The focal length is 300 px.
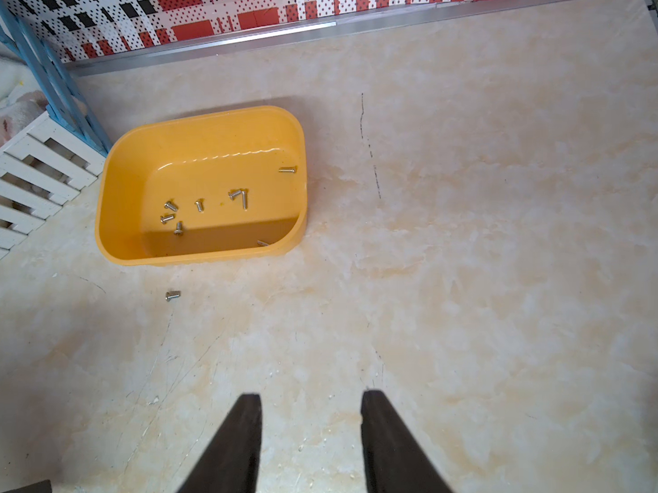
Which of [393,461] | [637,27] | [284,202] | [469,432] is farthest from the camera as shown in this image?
[637,27]

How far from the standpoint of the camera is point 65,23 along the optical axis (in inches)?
18.06

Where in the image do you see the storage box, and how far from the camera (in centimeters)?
(120, 204), 35.4 centimeters

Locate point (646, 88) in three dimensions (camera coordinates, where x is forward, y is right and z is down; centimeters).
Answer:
(38.7, 37.4, -17.5)

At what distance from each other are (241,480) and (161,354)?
0.33 m

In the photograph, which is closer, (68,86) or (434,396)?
(434,396)

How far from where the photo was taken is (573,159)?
0.37 m

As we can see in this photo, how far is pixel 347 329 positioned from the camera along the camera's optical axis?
339 millimetres

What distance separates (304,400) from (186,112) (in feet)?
1.33

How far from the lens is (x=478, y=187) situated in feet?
1.22

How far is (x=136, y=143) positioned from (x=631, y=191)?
0.57 m

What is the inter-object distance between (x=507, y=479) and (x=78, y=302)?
51.8cm

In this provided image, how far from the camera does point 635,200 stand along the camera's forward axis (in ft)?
1.16

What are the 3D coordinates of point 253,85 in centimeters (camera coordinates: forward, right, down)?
(43.6, -11.2, -22.2)

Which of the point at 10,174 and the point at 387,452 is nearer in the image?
the point at 387,452

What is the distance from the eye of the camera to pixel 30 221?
388 millimetres

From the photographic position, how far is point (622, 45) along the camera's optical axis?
40.5 centimetres

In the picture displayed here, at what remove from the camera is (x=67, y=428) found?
331 millimetres
